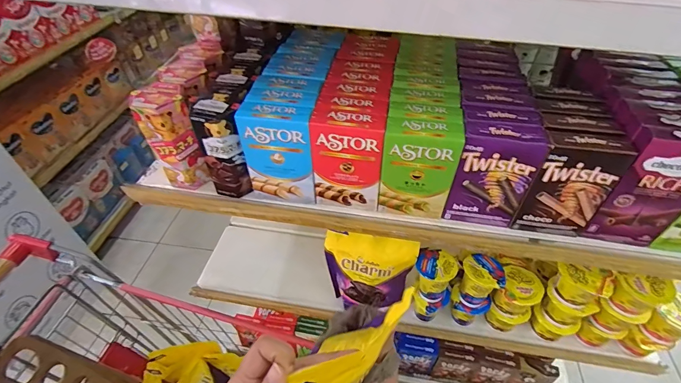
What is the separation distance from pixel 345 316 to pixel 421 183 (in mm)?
191

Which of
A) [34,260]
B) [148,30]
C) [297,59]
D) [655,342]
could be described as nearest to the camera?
[297,59]

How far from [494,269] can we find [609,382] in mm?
1158

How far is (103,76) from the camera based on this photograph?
1679 mm

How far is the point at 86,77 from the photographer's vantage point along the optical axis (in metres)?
1.56

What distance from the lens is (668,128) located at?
35.6cm

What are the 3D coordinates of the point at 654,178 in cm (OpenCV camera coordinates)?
(33.8, -1.4, 37.6)

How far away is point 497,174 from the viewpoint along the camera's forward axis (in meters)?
0.41

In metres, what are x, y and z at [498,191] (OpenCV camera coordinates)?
(0.193, 0.000, 0.433)

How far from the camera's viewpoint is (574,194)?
16.16 inches

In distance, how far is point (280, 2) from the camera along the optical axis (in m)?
0.30

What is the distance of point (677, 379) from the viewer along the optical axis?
1.25 meters

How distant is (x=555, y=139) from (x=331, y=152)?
9.73 inches

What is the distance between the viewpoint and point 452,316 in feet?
2.19

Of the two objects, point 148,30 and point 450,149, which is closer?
point 450,149

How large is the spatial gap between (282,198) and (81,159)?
1543 millimetres

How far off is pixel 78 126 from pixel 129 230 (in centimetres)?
55.2

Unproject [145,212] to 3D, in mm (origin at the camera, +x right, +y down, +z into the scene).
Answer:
(-1003, 112, 1891)

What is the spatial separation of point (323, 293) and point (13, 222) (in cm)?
109.3

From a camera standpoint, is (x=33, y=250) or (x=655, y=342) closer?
(x=655, y=342)

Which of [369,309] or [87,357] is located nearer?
[369,309]

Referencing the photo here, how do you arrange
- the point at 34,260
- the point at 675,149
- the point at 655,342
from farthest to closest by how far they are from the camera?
the point at 34,260 > the point at 655,342 > the point at 675,149

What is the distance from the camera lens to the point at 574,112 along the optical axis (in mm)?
414
